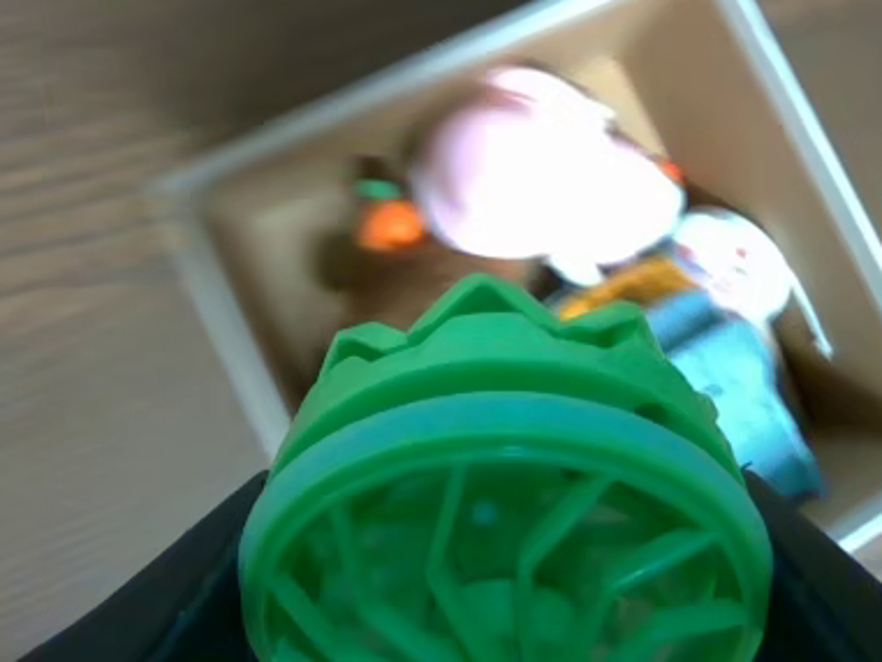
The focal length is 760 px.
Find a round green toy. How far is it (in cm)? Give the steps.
Location: (503, 519)
Edges: (274, 468), (737, 468)
Size in the image = 737 - 274 = 463 px
Real size: about 4.5 cm
Distance = focal length * real size / size in the image = 760 * 4.5 / 463 = 7.4 cm
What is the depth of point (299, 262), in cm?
30.6
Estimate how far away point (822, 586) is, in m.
0.07
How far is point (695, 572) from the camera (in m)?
0.07
